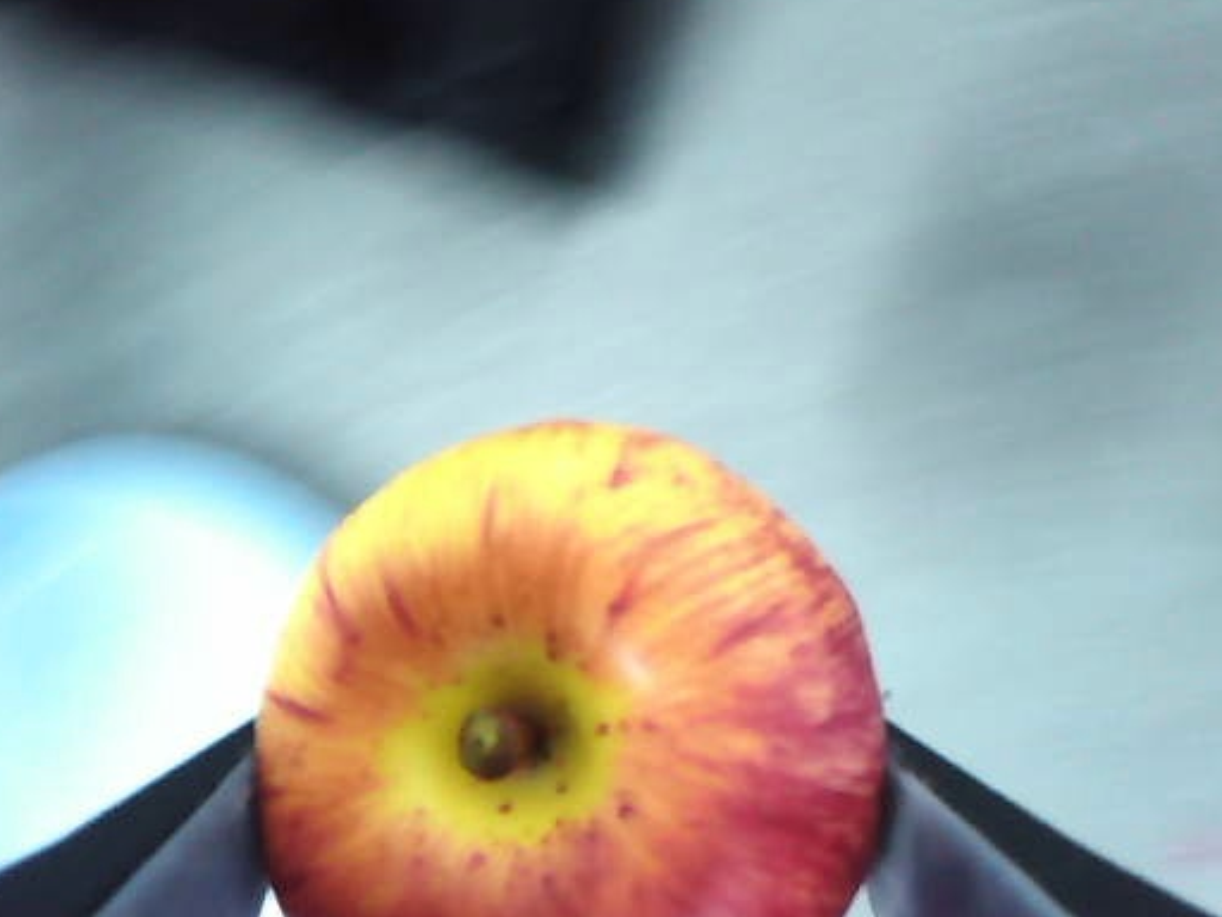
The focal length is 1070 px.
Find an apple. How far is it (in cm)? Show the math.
Location: (574, 727)
Endpoints: (258, 775), (881, 719)
Size in the image = √((881 − 258)² + (775 − 719)²) = 626 px
True size ≈ 6.4 cm
Distance from the camera = focal length × true size ÷ size in the image = 1070 × 6.4 ÷ 626 = 10.9 cm
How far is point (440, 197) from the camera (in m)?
0.301
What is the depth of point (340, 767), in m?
0.108
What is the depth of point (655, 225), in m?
0.288
